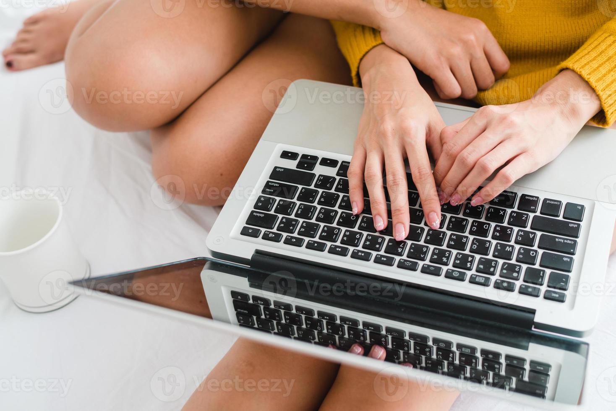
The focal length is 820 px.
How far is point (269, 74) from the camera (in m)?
0.865
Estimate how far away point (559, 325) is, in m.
0.586
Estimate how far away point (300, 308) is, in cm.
61.0
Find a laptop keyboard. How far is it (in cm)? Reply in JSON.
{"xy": [444, 251], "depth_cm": 63.6}
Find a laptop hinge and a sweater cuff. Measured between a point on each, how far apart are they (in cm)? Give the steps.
Laptop hinge: pixel (398, 292), depth ≈ 61.8 cm
Sweater cuff: pixel (355, 44), depth ≈ 83.7 cm
Difference across the image ≈ 23.2 cm
Depth difference = 83.7 - 61.8 = 21.9 cm
Distance = sqrt(difference across the image^2 + depth difference^2) = sqrt(23.2^2 + 21.9^2) = 31.9 cm
